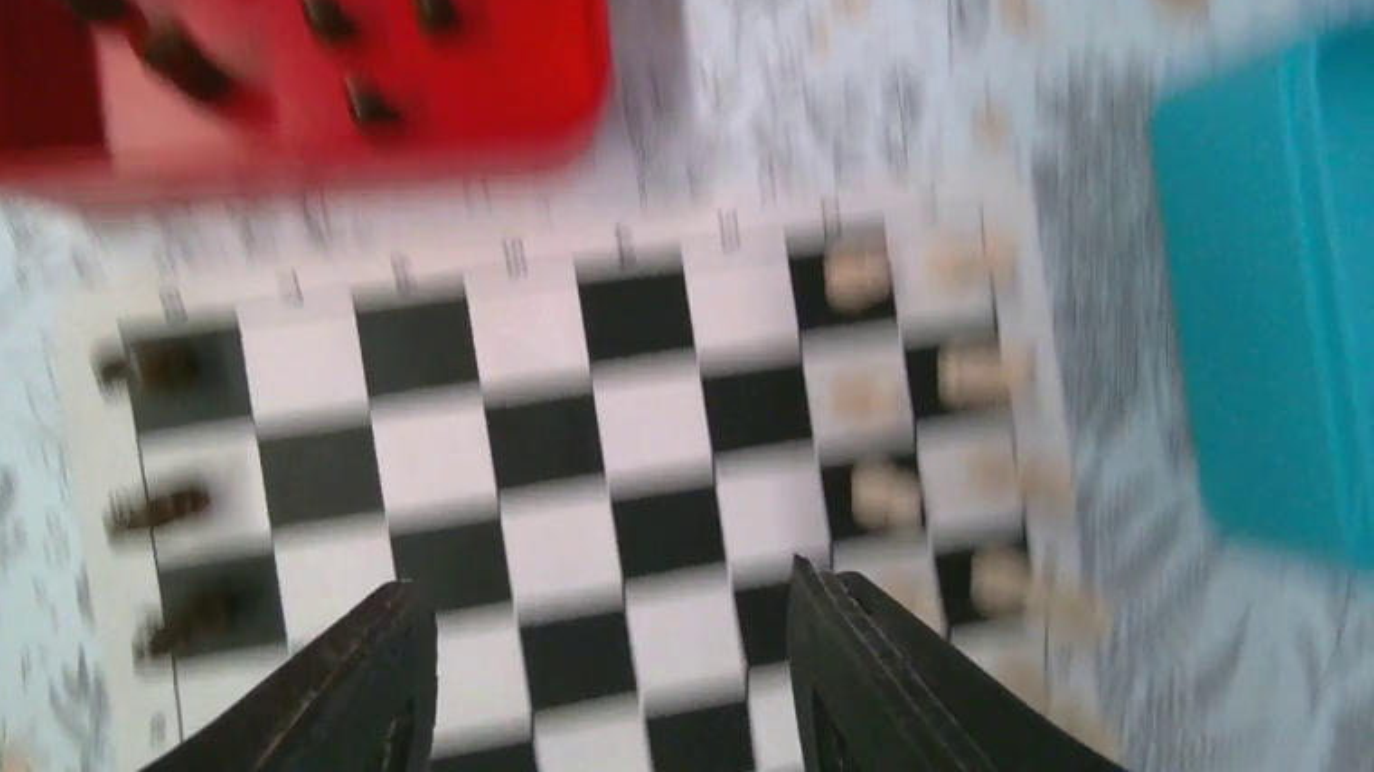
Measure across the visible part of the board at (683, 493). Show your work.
Physical span: about 33.9 cm
Endpoints: (83, 534), (1070, 468)
Span in the image = sqrt((1070 - 83)^2 + (534 - 468)^2) = 989 px
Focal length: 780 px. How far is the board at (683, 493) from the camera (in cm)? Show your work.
Distance from the camera = focal length * physical span / span in the image = 780 * 33.9 / 989 = 26.7 cm
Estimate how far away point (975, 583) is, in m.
0.276
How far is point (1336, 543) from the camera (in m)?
0.242
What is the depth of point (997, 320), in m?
0.280
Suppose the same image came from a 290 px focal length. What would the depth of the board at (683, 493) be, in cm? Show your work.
Distance from the camera = focal length * physical span / span in the image = 290 * 33.9 / 989 = 9.9 cm
